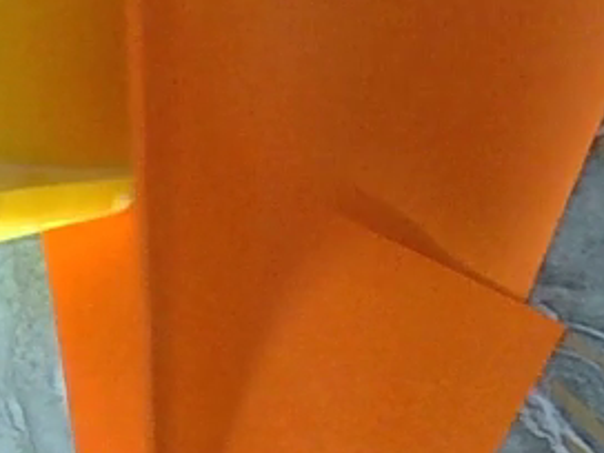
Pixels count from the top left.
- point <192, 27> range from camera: 4.8 in.
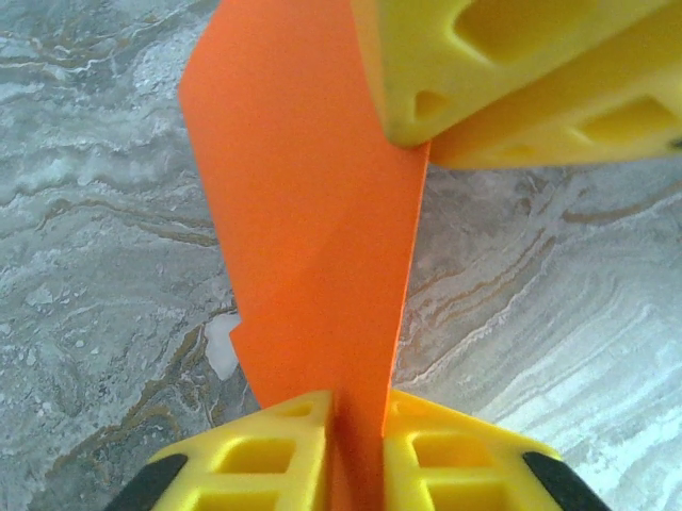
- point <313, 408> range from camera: 3.1 in.
